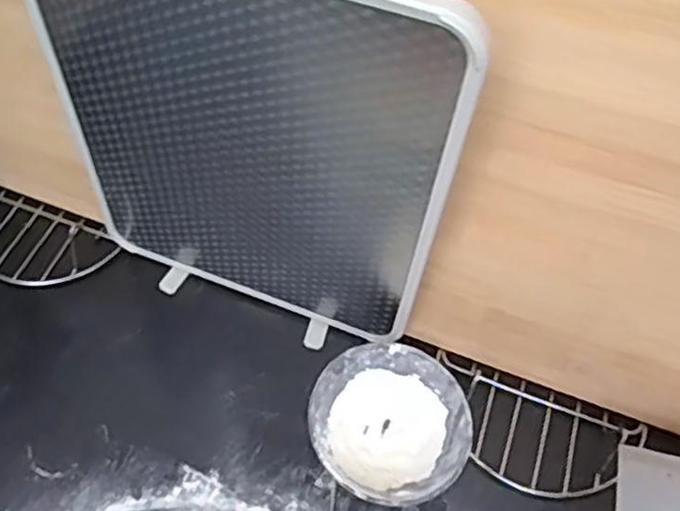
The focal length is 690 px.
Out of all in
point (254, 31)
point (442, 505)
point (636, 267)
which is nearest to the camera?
point (254, 31)

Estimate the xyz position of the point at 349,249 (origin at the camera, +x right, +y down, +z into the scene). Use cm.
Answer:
(0.7, -0.5, 52.1)

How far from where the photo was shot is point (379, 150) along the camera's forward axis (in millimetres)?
418

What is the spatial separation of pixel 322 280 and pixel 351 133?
0.609ft

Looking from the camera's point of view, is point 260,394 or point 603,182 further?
point 260,394

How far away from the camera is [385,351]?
0.570 metres

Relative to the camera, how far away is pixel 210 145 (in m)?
0.474

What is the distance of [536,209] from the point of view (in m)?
0.483

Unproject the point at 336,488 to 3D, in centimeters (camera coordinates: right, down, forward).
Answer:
(-0.4, 18.2, 55.4)

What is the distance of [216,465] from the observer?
1.825ft

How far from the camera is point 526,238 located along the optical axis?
19.86 inches

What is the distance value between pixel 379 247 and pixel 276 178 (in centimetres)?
9.0

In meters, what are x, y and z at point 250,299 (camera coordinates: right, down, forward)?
(-0.083, 0.040, 0.638)

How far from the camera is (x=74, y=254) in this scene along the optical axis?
644 millimetres

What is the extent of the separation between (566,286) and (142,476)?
0.358 m

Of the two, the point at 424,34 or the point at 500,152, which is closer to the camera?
the point at 424,34

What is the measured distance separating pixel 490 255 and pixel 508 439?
0.165 meters

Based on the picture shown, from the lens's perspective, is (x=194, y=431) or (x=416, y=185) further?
(x=194, y=431)

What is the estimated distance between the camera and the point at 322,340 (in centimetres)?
61.9

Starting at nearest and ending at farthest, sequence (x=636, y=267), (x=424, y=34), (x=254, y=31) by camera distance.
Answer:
(x=424, y=34) → (x=254, y=31) → (x=636, y=267)

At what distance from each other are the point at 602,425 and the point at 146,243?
424 mm

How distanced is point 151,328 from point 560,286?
34.9cm

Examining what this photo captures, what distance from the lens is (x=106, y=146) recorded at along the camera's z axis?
52.3cm
